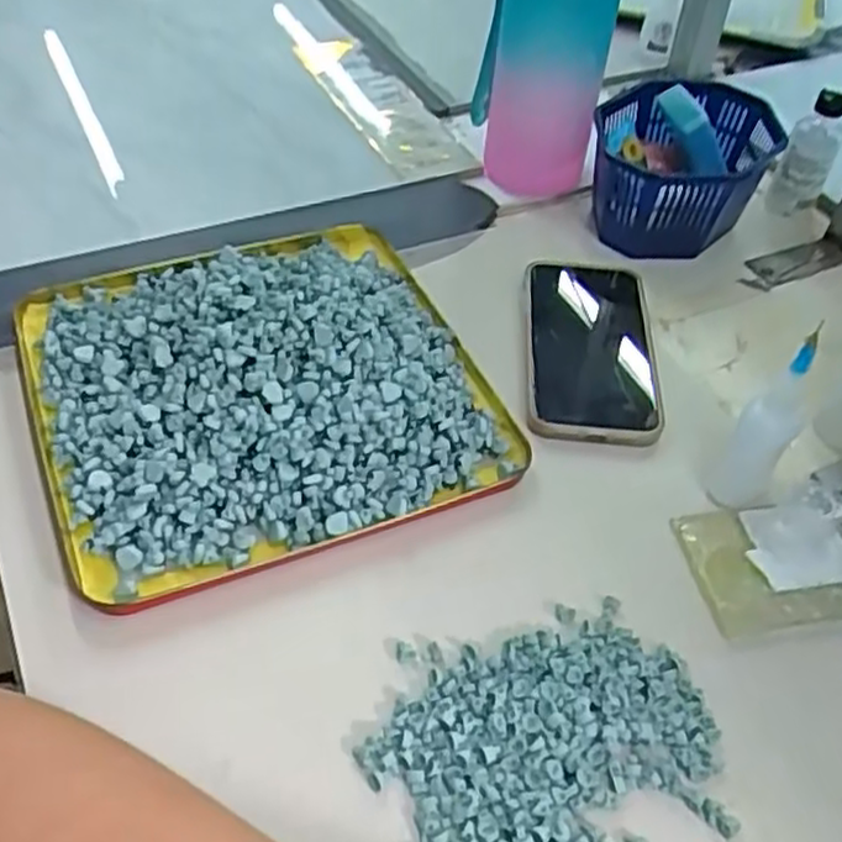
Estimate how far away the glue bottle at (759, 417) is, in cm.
44.3
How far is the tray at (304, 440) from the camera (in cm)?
49.0
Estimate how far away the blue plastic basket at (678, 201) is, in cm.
65.8
